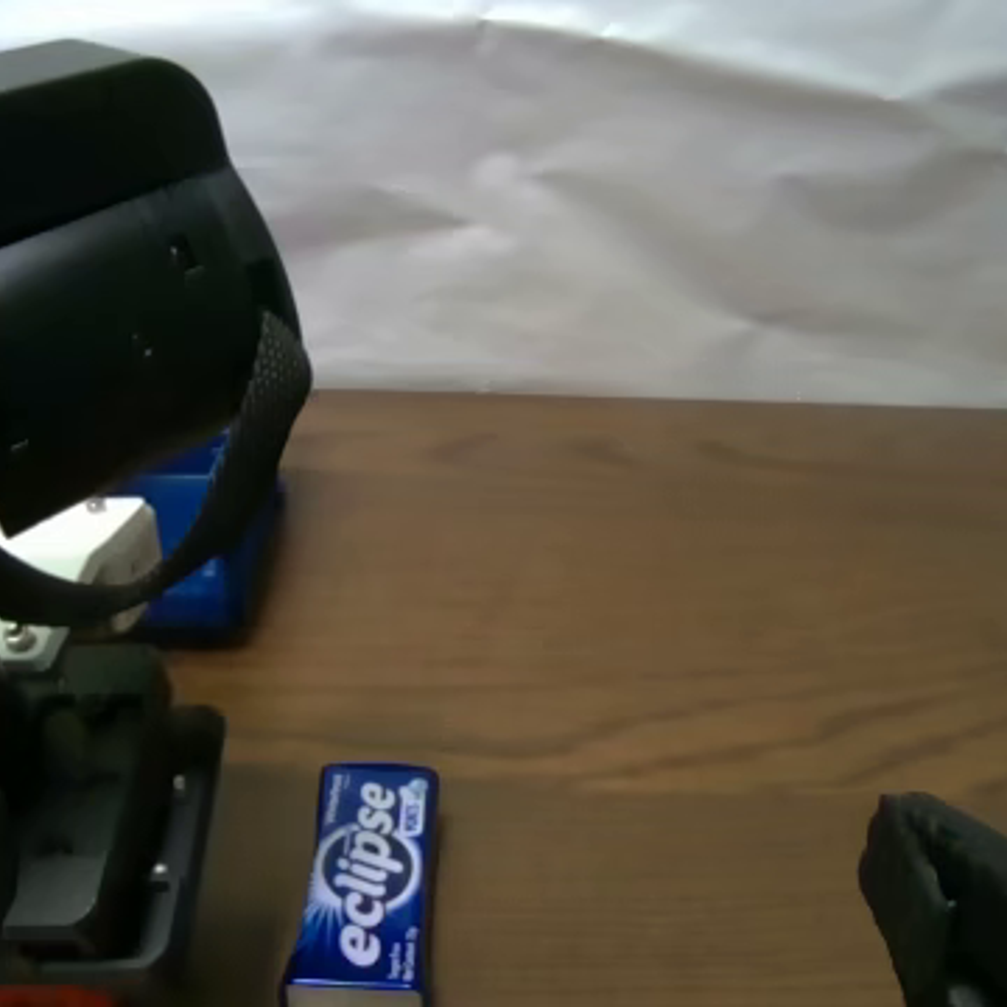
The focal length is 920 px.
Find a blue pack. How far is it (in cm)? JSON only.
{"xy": [362, 938], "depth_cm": 24.0}
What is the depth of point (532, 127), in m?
0.52
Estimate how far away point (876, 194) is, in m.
0.54
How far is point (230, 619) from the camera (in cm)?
35.8
